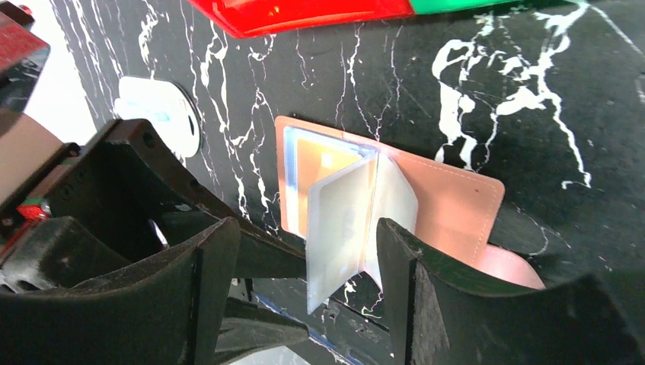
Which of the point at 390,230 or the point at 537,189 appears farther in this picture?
the point at 537,189

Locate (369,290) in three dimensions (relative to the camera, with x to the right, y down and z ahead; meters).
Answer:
(0.038, 0.086, 0.261)

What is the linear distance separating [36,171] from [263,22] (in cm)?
12.6

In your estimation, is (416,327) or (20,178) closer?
(416,327)

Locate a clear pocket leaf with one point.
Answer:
[341, 228]

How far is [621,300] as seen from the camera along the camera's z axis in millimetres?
33

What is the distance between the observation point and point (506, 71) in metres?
0.148

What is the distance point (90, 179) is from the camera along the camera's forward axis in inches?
5.23

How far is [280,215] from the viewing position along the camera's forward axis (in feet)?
0.986

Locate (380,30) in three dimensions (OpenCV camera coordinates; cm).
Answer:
(3.1, -8.2, 17.8)

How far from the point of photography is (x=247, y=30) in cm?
19.3

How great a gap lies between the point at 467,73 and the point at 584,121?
5.3cm

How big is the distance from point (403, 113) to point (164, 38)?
0.254 m

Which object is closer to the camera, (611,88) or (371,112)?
(611,88)

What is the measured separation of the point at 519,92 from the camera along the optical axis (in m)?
0.148

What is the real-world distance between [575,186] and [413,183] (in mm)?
77

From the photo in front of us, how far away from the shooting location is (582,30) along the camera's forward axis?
0.127 m

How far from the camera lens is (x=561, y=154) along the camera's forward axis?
0.146m
